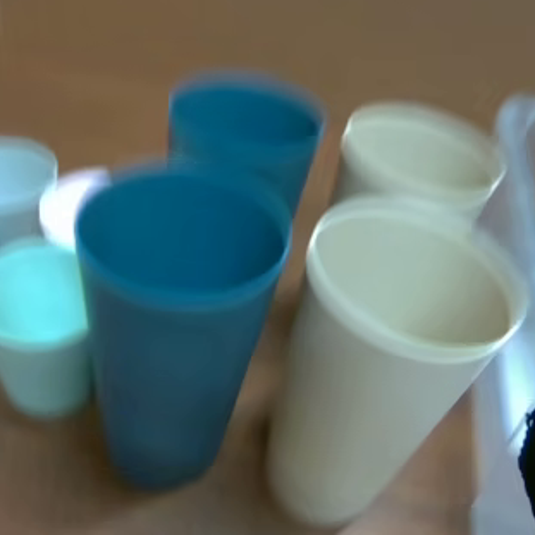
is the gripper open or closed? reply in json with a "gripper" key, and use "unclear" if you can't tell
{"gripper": "unclear"}

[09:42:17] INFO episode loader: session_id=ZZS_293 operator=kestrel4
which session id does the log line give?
ZZS_293

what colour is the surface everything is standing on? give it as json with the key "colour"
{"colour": "brown"}

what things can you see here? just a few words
several plastic cups, a wooden surface, a clear plastic-looking thing

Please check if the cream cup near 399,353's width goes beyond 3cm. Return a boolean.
True

